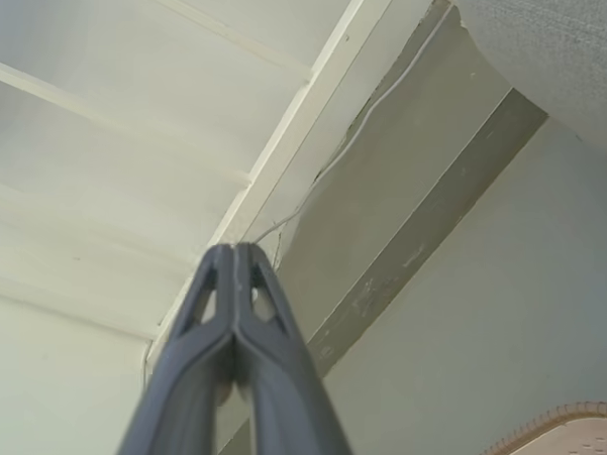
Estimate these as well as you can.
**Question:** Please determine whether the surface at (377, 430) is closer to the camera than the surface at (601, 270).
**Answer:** no

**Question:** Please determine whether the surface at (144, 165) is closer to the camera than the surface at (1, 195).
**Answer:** no

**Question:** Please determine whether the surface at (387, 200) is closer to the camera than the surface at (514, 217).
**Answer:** no

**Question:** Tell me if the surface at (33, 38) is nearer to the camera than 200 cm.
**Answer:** yes

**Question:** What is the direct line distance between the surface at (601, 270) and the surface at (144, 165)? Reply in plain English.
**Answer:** Straight-line distance, the surface at (601, 270) to the surface at (144, 165): 79.4 cm.

